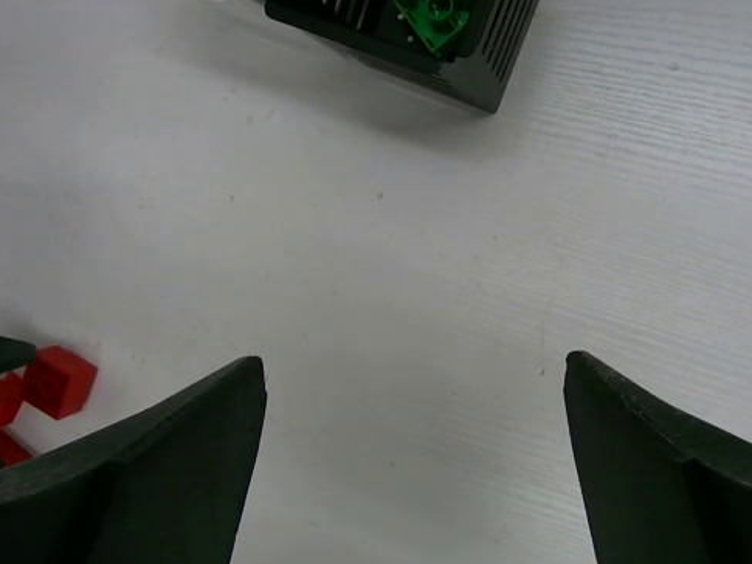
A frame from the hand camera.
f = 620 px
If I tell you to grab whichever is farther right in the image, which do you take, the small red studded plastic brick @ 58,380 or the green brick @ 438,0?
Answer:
the green brick
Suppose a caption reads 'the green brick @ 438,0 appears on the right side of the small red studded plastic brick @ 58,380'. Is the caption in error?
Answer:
no
